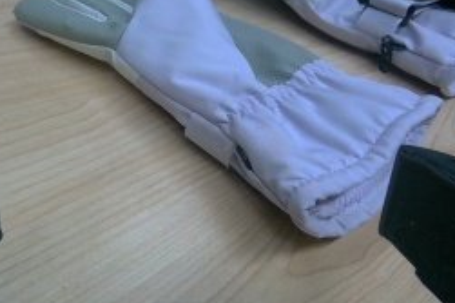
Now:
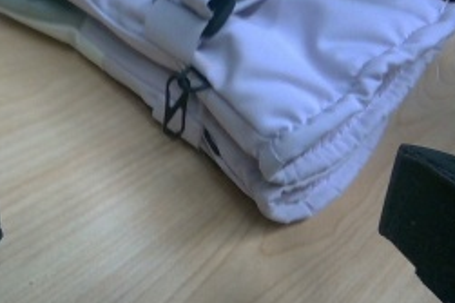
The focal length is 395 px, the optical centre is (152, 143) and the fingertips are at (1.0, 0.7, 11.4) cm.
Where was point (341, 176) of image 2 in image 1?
[372, 201]
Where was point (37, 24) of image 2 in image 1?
[76, 45]
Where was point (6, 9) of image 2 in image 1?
[48, 33]
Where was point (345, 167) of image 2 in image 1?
[375, 192]
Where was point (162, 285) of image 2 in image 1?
[189, 298]
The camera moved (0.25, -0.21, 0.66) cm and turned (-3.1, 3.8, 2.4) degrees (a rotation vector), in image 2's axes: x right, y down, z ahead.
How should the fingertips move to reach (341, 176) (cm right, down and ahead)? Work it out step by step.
In image 1: (372, 201)
Lens distortion: small
Corrected for the turn = (372, 201) rotated by (3.1, -3.8, -2.4) degrees = (339, 169)
Shift in y = 169 - 176 = -7 px, too small to triangulate
Estimated depth: about 15.7 cm
Right of the camera = (x - centre x) * depth / focal length = (341 - 152) * 15.7 / 395 = 7.5 cm
Down from the camera = (y - centre y) * depth / focal length = (176 - 143) * 15.7 / 395 = 1.3 cm
From the fingertips = (right, down, depth) - fingertips = (7.5, 1.3, 15.7) - (1.0, 0.7, 11.4) = (6.5, 0.6, 4.3) cm
Between the fingers? no
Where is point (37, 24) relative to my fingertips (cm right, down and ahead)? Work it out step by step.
In image 1: (76, 45)
Lens distortion: small
Corrected for the turn = (76, 45) rotated by (3.1, -3.8, -2.4) degrees = (42, 24)
Shift in x = 42 - 37 = 5 px, too small to triangulate
Estimated depth: about 22.1 cm
Right of the camera = (x - centre x) * depth / focal length = (37 - 152) * 22.1 / 395 = -6.4 cm
Down from the camera = (y - centre y) * depth / focal length = (24 - 143) * 22.1 / 395 = -6.7 cm
From the fingertips = (right, down, depth) - fingertips = (-6.4, -6.7, 22.1) - (1.0, 0.7, 11.4) = (-7.4, -7.4, 10.7) cm
Between the fingers? no
